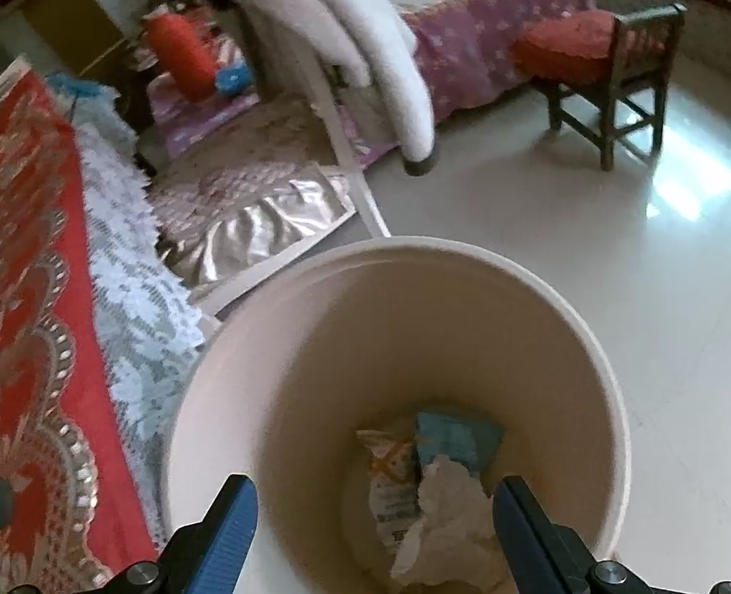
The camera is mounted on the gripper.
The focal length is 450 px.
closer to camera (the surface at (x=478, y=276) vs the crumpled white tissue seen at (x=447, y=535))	The surface at (x=478, y=276).
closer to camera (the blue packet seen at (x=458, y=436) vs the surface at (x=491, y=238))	The blue packet seen at (x=458, y=436).
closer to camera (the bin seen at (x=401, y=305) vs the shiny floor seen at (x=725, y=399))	The bin.
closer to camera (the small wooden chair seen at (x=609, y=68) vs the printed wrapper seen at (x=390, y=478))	The printed wrapper.
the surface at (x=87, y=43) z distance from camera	196 centimeters.
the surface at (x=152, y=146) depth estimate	117 centimeters.
